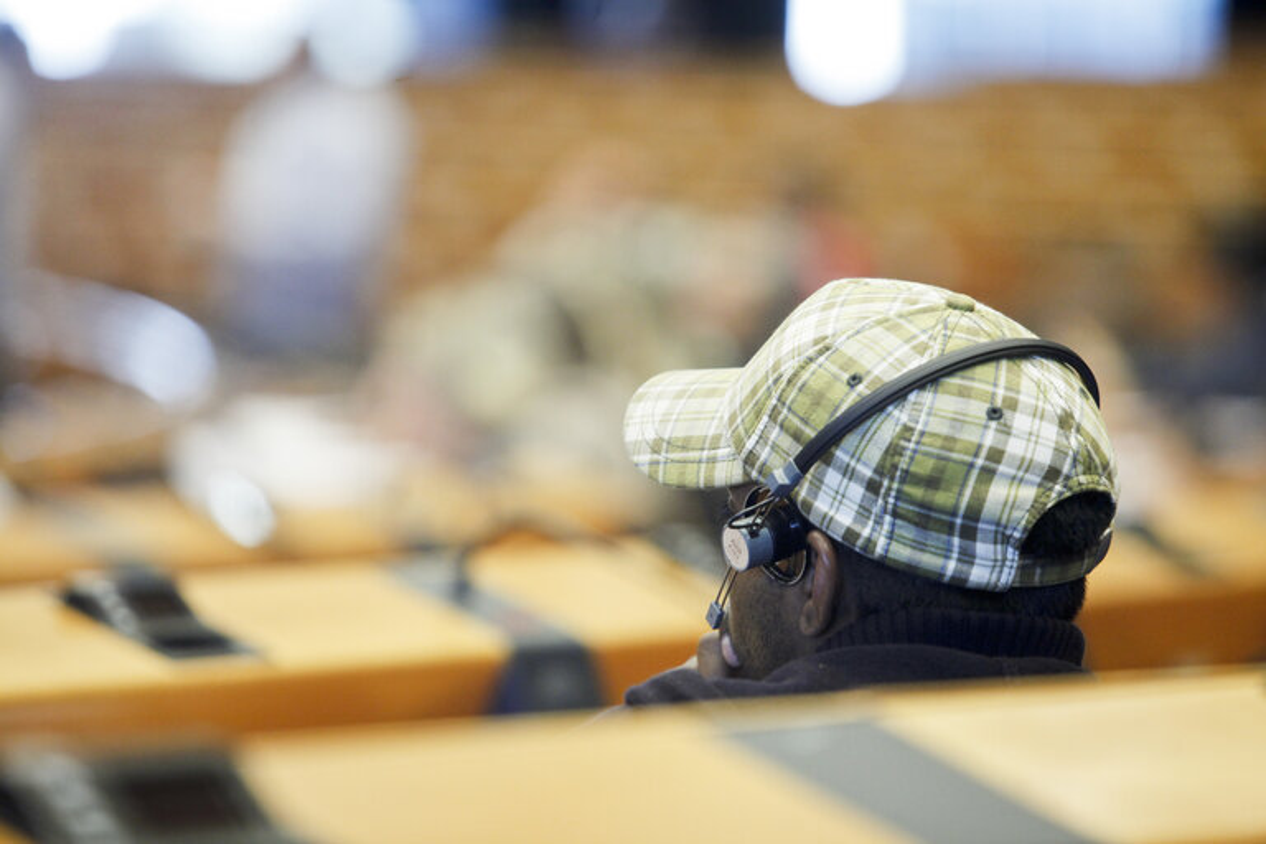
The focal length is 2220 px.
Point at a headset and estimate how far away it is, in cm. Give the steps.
Location: (773, 497)
Edge pixels: (708, 609), (1037, 338)
Size in pixels = √((1037 - 708)² + (609 - 338)²) = 426 px
Actual size ≈ 22.0 cm
Depth = focal length · actual size / size in pixels = 2220 · 22.0 / 426 = 114.6 cm
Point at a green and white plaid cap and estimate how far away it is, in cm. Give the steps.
Location: (909, 447)
Edge pixels: (642, 388), (1113, 473)
Size in pixels = √((1113 - 642)² + (473 - 388)²) = 479 px
Actual size ≈ 24.7 cm
Depth = focal length · actual size / size in pixels = 2220 · 24.7 / 479 = 114.5 cm
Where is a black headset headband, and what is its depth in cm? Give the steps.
Location: (912, 384)
Edge pixels: (767, 483), (1054, 342)
Size in pixels = √((1054 - 767)² + (483 - 342)²) = 320 px
Actual size ≈ 16.3 cm
Depth = focal length · actual size / size in pixels = 2220 · 16.3 / 320 = 113.1 cm
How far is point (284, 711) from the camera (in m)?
1.362
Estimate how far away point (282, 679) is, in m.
1.361
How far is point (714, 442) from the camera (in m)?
1.210
